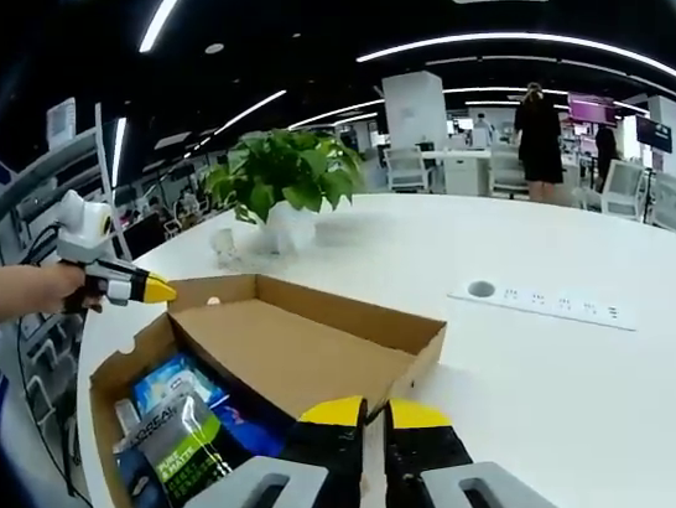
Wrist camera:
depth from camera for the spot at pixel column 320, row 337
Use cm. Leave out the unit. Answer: 27.7
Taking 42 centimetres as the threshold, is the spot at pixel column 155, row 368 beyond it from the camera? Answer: no
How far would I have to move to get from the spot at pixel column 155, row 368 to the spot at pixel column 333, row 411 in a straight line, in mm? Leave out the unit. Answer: 311
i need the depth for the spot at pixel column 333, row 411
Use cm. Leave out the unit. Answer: 8.6
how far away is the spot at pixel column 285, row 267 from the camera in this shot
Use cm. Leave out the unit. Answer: 56.0
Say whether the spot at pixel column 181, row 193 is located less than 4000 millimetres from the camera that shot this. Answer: no
